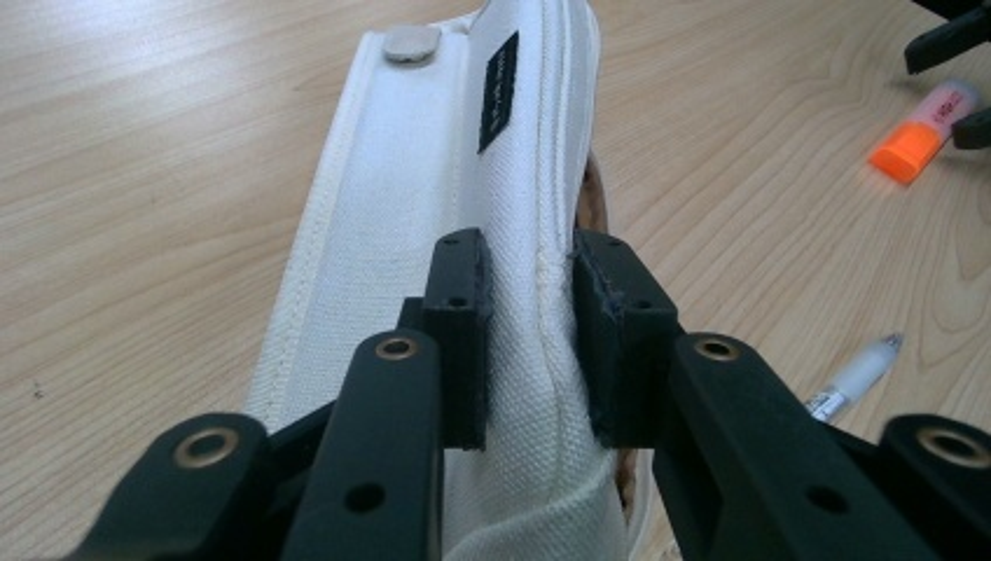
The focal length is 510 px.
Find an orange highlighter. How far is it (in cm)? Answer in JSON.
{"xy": [905, 150], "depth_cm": 27.9}
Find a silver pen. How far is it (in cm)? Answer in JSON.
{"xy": [868, 368], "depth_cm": 20.7}
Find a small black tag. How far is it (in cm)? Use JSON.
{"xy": [494, 122], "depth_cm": 14.7}
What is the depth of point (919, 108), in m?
0.31
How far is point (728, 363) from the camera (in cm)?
7.2
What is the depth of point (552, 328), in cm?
9.7
